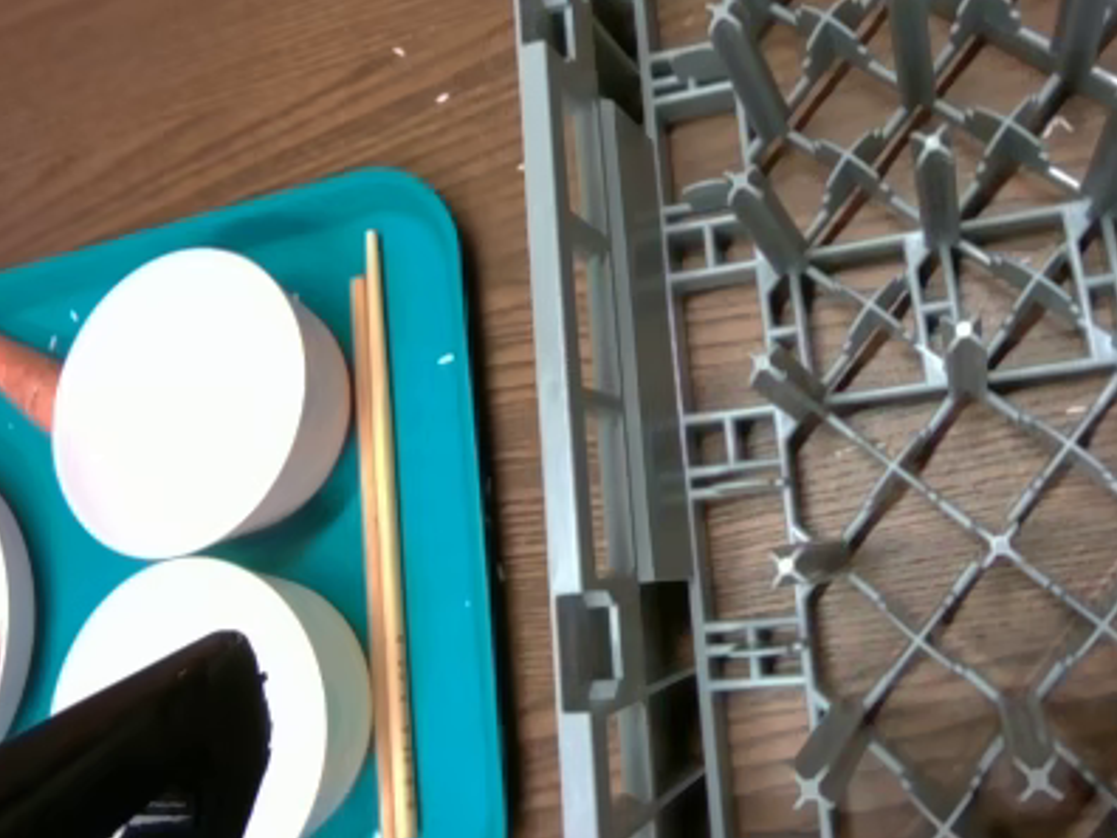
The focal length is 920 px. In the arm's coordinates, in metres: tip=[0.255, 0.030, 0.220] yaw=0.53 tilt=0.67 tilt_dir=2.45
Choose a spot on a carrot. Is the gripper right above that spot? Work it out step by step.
Carrot: pixel (12, 365)
Where the gripper would land: (873, 576)
Offset right in the image ≈ -0.381 m
Offset up in the image ≈ 0.087 m
Image right, in the arm's axes = (cos(yaw), sin(yaw)) = (cos(0.53), sin(0.53)) = (0.863, 0.506)
Image up, in the arm's axes = (-sin(yaw), cos(yaw)) = (-0.506, 0.863)
Move = offset right × image right + offset up × image up = -0.381 × (0.863, 0.506) + 0.087 × (-0.506, 0.863) = (-0.373, -0.118) m
Goal = tip + move = (0.255, 0.030) + (-0.373, -0.118) = (-0.118, -0.088) m
Distance to move = √((-0.373)² + (-0.118)²) = 0.391 m
Lined up (within 0.02 m)? 0.391 ≥ 0.02, so no
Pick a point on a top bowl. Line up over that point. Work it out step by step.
Top bowl: pixel (201, 399)
Where the gripper would land: (873, 576)
Offset right in the image ≈ -0.280 m
Offset up in the image ≈ 0.069 m
Image right, in the arm's axes = (cos(yaw), sin(yaw)) = (cos(0.53), sin(0.53)) = (0.863, 0.506)
Image up, in the arm's axes = (-sin(yaw), cos(yaw)) = (-0.506, 0.863)
Move = offset right × image right + offset up × image up = -0.280 × (0.863, 0.506) + 0.069 × (-0.506, 0.863) = (-0.277, -0.082) m
Goal = tip + move = (0.255, 0.030) + (-0.277, -0.082) = (-0.022, -0.052) m
Distance to move = √((-0.277)² + (-0.082)²) = 0.289 m
Lined up before moving (within 0.02 m)? 0.289 ≥ 0.02, so no
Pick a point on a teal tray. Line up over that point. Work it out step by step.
Teal tray: pixel (294, 229)
Where the gripper would land: (873, 576)
Offset right in the image ≈ -0.250 m
Offset up in the image ≈ 0.145 m
Image right, in the arm's axes = (cos(yaw), sin(yaw)) = (cos(0.53), sin(0.53)) = (0.863, 0.506)
Image up, in the arm's axes = (-sin(yaw), cos(yaw)) = (-0.506, 0.863)
Move = offset right × image right + offset up × image up = -0.250 × (0.863, 0.506) + 0.145 × (-0.506, 0.863) = (-0.289, -0.001) m
Goal = tip + move = (0.255, 0.030) + (-0.289, -0.001) = (-0.034, 0.029) m
Distance to move = √((-0.289)² + (-0.001)²) = 0.289 m
Lined up before moving (within 0.02 m)? 0.289 ≥ 0.02, so no
